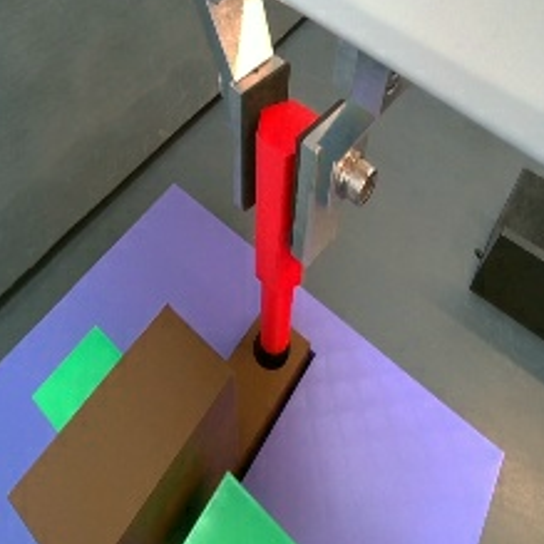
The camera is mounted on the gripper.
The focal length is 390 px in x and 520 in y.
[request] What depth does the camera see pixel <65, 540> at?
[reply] about 9.3 cm
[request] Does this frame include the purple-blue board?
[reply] yes
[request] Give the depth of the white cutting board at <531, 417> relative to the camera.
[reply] I don't see a white cutting board.
